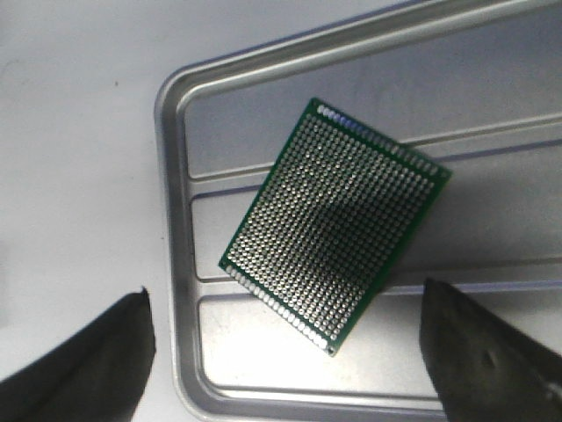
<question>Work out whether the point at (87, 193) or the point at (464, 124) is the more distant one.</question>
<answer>The point at (87, 193)</answer>
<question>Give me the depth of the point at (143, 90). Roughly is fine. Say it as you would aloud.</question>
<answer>Two hundred twelve millimetres</answer>
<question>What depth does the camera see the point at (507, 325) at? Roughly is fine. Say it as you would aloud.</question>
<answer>Eighty-nine millimetres</answer>
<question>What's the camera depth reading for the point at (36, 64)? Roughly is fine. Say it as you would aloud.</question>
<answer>Two hundred forty-two millimetres</answer>
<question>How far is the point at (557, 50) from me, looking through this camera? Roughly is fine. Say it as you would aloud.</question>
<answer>One hundred forty-two millimetres</answer>
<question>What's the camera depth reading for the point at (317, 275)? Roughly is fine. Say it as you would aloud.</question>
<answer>One hundred sixty-eight millimetres</answer>
